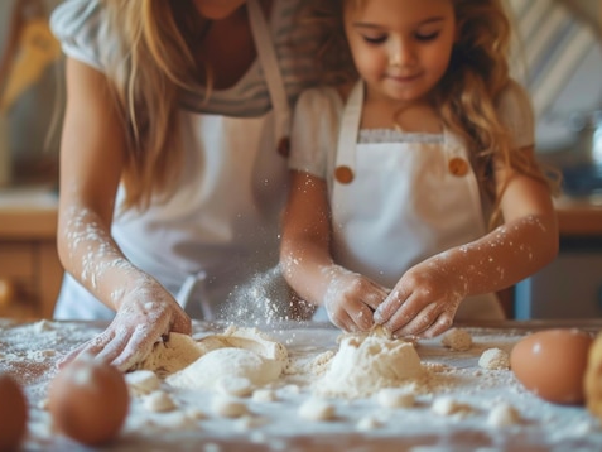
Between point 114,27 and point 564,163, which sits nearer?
point 114,27

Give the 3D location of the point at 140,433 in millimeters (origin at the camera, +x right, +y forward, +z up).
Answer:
(-110, 608, -143)

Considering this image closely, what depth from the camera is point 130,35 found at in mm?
1036

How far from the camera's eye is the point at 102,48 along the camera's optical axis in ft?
3.46

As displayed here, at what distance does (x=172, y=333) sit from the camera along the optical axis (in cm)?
80

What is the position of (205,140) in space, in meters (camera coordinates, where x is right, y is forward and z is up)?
(-0.12, 1.11, 0.11)

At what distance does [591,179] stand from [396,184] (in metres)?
0.70

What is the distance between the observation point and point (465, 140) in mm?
1084

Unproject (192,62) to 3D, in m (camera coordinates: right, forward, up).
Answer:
(-0.13, 1.08, 0.20)

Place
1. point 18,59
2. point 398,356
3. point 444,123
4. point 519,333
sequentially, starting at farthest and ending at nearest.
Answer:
point 18,59, point 444,123, point 519,333, point 398,356

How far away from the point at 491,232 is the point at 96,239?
1.44ft

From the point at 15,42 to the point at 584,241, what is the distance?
3.99ft

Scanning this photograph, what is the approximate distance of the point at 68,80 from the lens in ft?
3.55

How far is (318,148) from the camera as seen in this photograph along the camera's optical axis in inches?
43.1

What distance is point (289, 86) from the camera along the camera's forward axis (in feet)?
3.70

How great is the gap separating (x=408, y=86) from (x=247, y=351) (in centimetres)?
42

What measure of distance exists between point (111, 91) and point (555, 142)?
1134 millimetres

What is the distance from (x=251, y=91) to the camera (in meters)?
1.12

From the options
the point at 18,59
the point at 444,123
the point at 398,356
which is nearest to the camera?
the point at 398,356

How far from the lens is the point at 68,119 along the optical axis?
3.51 feet

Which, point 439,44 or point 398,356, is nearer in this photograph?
point 398,356

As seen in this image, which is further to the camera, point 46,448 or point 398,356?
point 398,356

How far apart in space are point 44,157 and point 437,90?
3.70 feet
